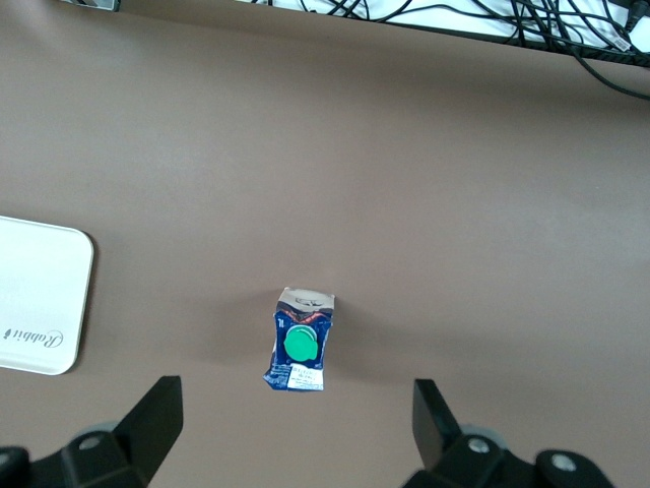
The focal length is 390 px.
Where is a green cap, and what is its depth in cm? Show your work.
Location: (301, 345)
Opposite edges: (301, 325), (301, 361)
Apparent span = 361 − 325 = 36 px
True span ≈ 3.6 cm
Depth = focal length × true span / apparent span = 390 × 3.6 / 36 = 39.0 cm
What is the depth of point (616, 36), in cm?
57.9
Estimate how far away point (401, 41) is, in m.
0.576
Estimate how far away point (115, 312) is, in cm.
58.6
